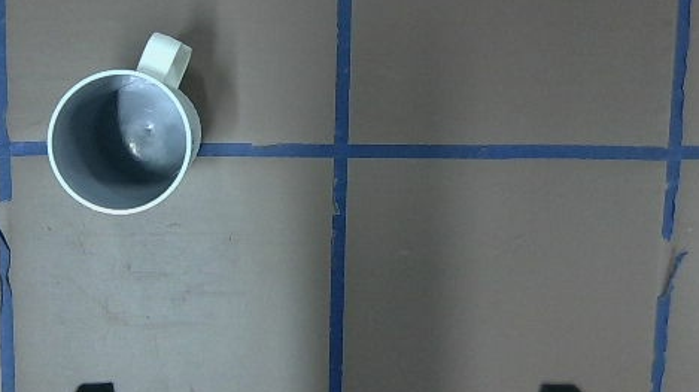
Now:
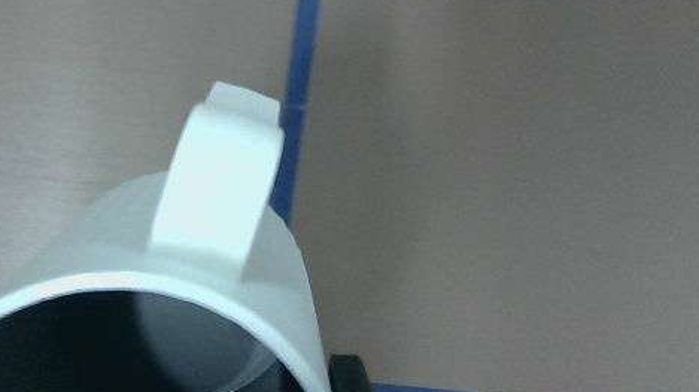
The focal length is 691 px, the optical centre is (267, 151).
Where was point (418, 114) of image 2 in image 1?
out of view
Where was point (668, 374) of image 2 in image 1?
[596, 119]
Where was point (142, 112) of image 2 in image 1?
out of view
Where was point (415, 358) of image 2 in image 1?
[436, 127]
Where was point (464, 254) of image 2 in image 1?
[459, 57]
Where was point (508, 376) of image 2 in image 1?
[496, 131]
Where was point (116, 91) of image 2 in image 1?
out of view
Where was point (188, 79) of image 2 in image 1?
out of view
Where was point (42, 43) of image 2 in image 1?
out of view
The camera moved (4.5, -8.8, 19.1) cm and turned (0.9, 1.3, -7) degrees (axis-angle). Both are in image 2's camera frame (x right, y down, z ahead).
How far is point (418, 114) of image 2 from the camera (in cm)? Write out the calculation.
In image 1: out of view, so can't triangulate
Estimated depth ≈ 29.7 cm
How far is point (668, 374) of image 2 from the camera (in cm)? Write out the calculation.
In image 1: (596, 119)
Lens distortion: small
With the camera's turn undone = (596, 119) rotated by (-0.9, -1.3, 7) degrees = (578, 169)
Shift in y = 169 − 374 = -205 px
Pixels from centre = 169 − 151 = 18 px
Depth = (focal length × move down − pixels from centre × move ahead) ÷ shift = (691 × (-8.8) − 18 × 19.1) ÷ (-205) = (-6080.8 − 343.8) ÷ (-205) = -6424.6 ÷ (-205) = 31.3 cm
